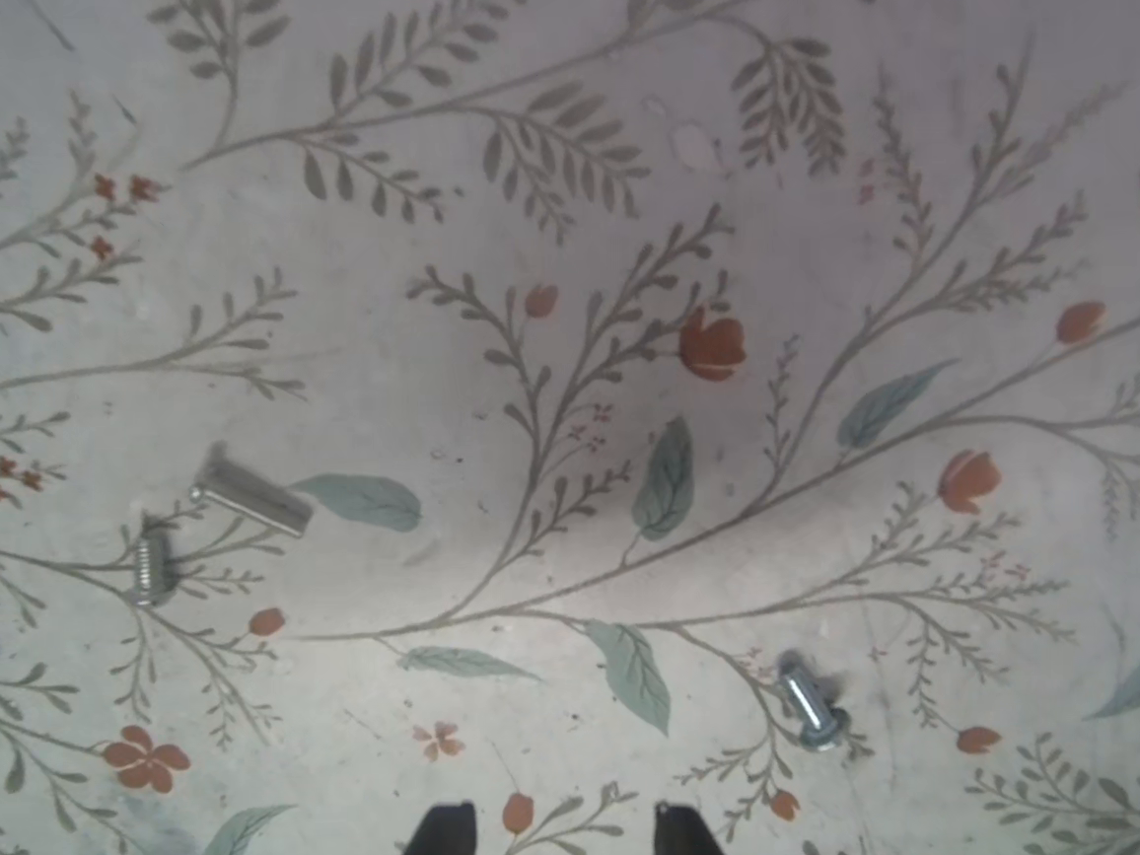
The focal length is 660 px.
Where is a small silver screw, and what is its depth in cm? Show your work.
Position in the image: (150, 549)
Edge pixels: (150, 605), (155, 526)
Size in pixels = sqrt((155 - 150)^2 + (605 - 526)^2) = 79 px
True size ≈ 1.6 cm
Depth = focal length * true size / size in pixels = 660 * 1.6 / 79 = 13.4 cm
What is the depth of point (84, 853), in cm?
16.4
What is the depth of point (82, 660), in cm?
14.7
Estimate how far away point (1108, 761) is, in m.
0.147
